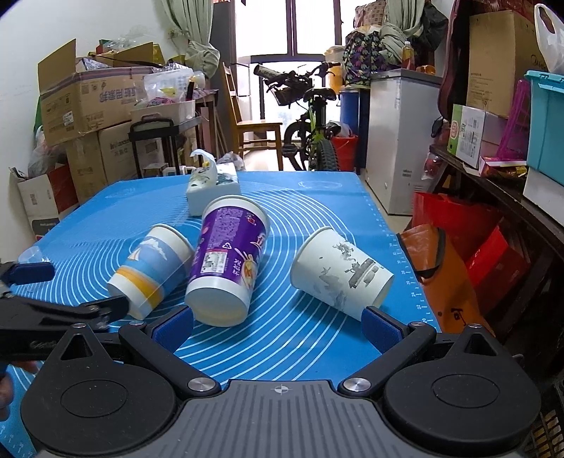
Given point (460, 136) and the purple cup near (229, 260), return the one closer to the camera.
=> purple cup near (229, 260)
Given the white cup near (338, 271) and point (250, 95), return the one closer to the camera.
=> white cup near (338, 271)
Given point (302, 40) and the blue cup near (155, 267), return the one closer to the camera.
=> blue cup near (155, 267)
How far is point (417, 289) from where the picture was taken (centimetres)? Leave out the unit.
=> 25.9
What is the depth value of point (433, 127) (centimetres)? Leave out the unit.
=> 106.1
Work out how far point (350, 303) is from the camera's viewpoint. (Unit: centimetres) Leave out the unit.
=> 20.9
